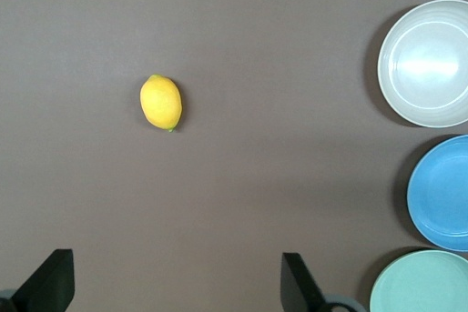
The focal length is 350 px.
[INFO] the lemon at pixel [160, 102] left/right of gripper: left
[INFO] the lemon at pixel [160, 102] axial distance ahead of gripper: 0.388 m
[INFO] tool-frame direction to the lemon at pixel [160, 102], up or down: up
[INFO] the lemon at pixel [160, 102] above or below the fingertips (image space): above
